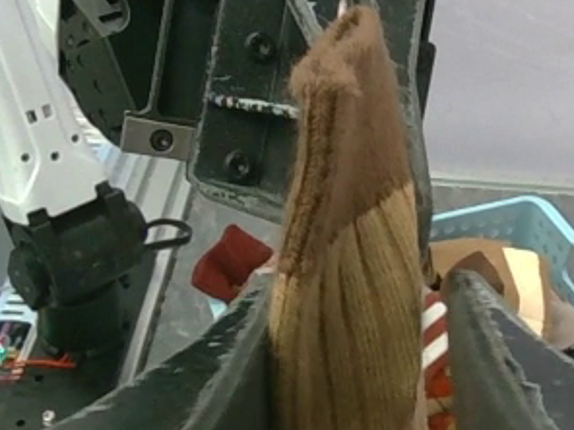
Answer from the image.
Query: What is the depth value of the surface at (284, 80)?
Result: About 207 millimeters
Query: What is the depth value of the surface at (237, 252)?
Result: About 613 millimeters
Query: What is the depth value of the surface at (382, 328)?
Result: About 121 millimeters
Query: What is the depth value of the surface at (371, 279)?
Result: About 120 millimeters
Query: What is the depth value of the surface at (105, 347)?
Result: About 662 millimeters
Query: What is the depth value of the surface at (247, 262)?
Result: About 611 millimeters
